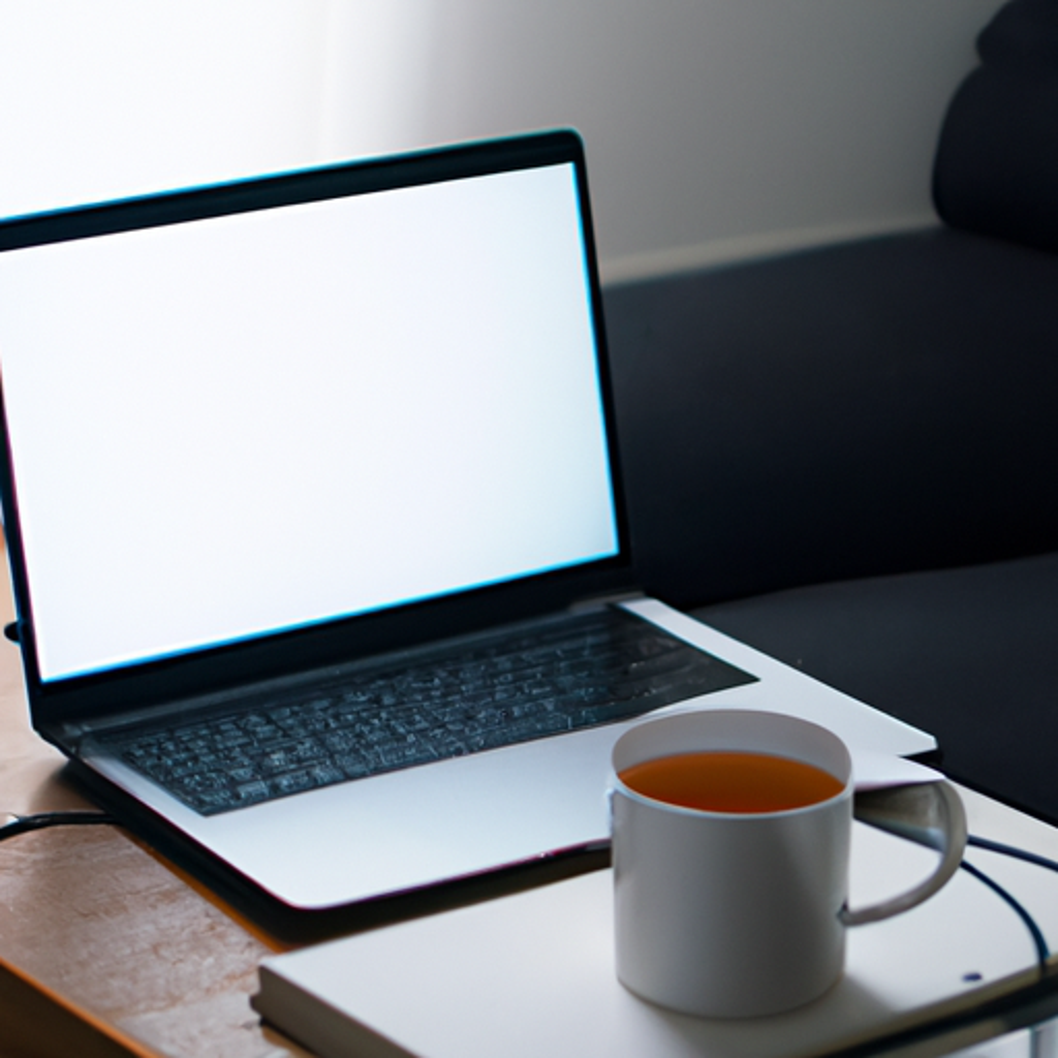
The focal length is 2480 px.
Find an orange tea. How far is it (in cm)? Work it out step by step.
Position in the image: (732, 782)
Edge pixels: (620, 778), (842, 786)
Size in the image = √((842 - 620)² + (786 - 778)²) = 222 px
True size ≈ 7.4 cm
Distance from the camera = focal length × true size / size in the image = 2480 × 7.4 / 222 = 82.7 cm
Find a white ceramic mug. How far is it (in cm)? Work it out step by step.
Position in the image: (740, 875)
Edge pixels: (658, 1003), (835, 738)
Size in the image = √((835 - 658)² + (1003 - 738)²) = 319 px
True size ≈ 10.2 cm
Distance from the camera = focal length × true size / size in the image = 2480 × 10.2 / 319 = 79.3 cm
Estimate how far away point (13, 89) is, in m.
1.391
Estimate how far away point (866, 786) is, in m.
0.936
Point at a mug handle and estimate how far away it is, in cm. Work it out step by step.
Position in the image: (914, 825)
Edge pixels: (879, 920), (937, 782)
Size in the image = √((937 - 879)² + (920 - 782)²) = 150 px
True size ≈ 5.6 cm
Distance from the camera = focal length × true size / size in the image = 2480 × 5.6 / 150 = 92.6 cm
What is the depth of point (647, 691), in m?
1.045
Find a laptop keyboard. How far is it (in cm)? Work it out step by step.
Position in the image: (422, 709)
Edge pixels: (131, 765), (751, 678)
Size in the image = √((751 - 131)² + (765 - 678)²) = 626 px
True size ≈ 26.0 cm
Distance from the camera = focal length × true size / size in the image = 2480 × 26.0 / 626 = 103.0 cm
